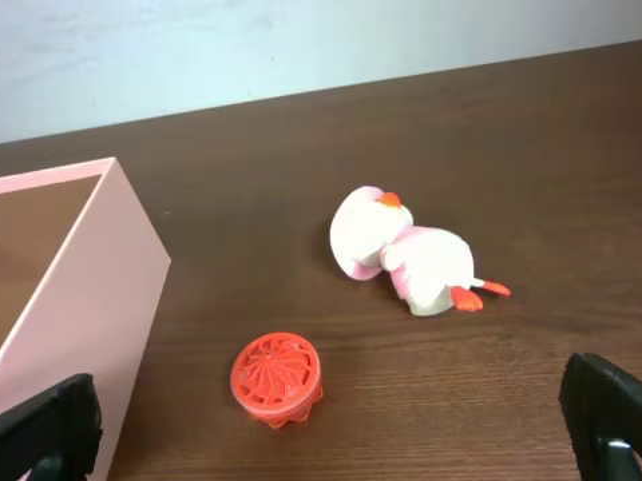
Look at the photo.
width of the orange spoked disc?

About 5.1 cm across.

